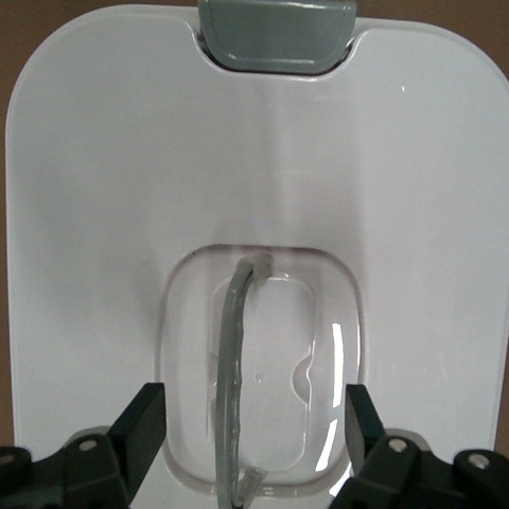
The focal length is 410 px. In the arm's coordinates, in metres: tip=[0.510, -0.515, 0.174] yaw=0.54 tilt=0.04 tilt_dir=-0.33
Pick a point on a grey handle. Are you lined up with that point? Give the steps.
Grey handle: pixel (229, 382)
Going straight down, the gripper lands at: (256, 380)
Error right in the picture: about -0.012 m
Error up in the picture: about 0.003 m
Picture right, in the arm's axes = (cos(yaw), sin(yaw)) = (cos(0.54), sin(0.54)) = (0.858, 0.514)
Picture up, in the arm's axes = (-sin(yaw), cos(yaw)) = (-0.514, 0.858)
Move = error right * picture right + error up * picture up = -0.012 * (0.858, 0.514) + 0.003 * (-0.514, 0.858) = (-0.012, -0.004) m
Goal = tip + move = (0.510, -0.515) + (-0.012, -0.004) = (0.498, -0.519) m
Distance to move = sqrt((-0.012)^2 + (-0.004)^2) = 0.013 m
Lined up (within 0.02 m)? 0.013 < 0.02, so yes
